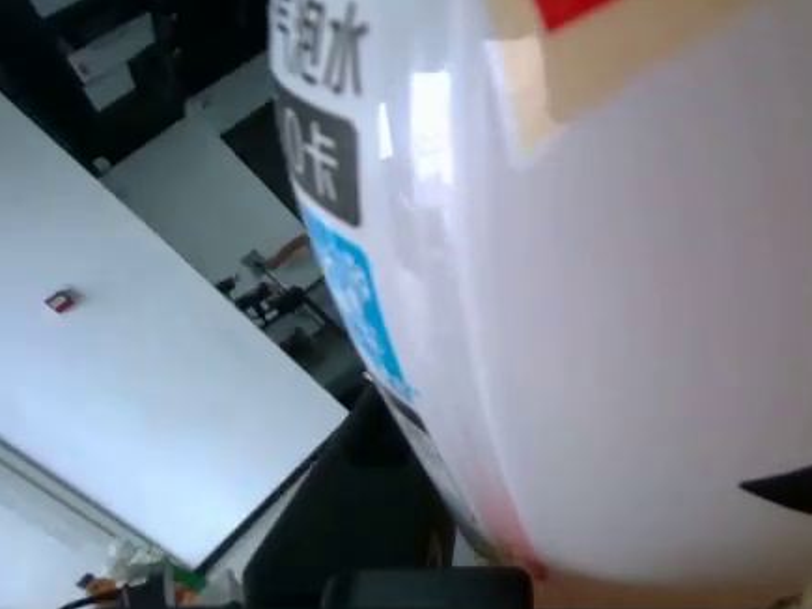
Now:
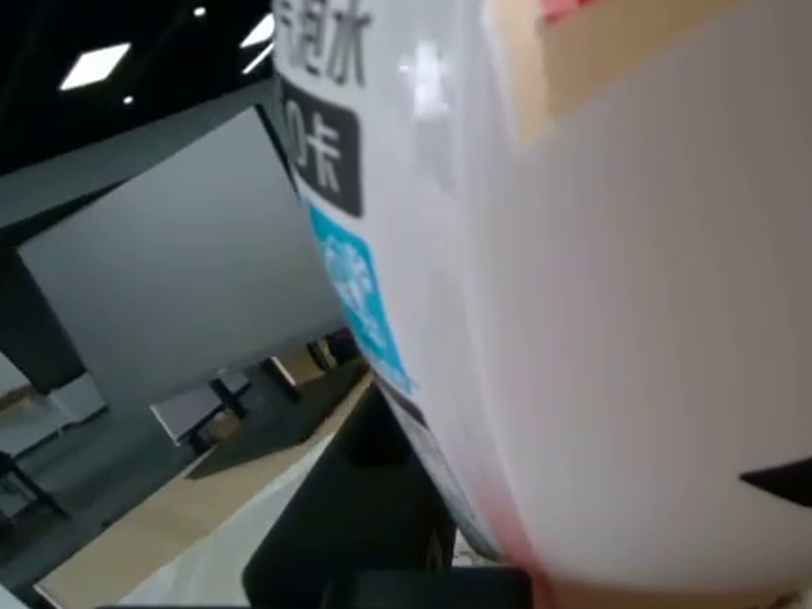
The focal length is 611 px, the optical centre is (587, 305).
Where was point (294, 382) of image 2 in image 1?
hidden
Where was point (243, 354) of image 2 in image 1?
hidden
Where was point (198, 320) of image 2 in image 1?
hidden
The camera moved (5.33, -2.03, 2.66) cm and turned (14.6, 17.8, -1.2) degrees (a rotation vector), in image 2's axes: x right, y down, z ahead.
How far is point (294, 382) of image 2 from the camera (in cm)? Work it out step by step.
In image 1: hidden, so can't triangulate
Depth ≈ 93.7 cm
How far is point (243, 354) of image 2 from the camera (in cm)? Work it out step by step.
In image 1: hidden, so can't triangulate
Depth ≈ 86.2 cm
